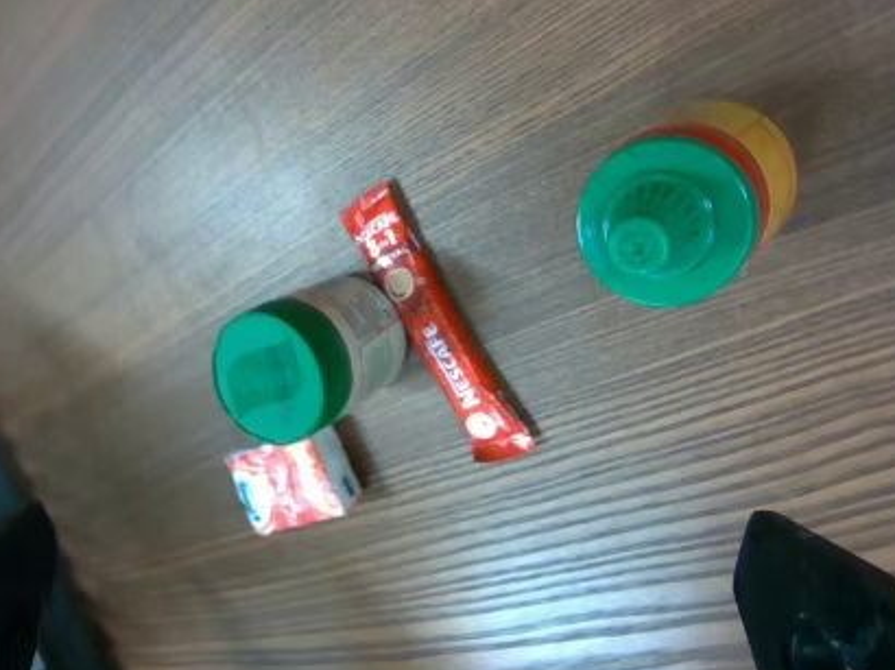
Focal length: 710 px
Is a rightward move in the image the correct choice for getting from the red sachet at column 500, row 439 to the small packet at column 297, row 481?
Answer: no
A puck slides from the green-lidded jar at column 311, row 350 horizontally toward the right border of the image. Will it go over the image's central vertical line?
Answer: yes
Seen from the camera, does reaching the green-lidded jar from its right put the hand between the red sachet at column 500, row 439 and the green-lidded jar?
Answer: yes
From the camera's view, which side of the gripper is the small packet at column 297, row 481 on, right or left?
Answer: left
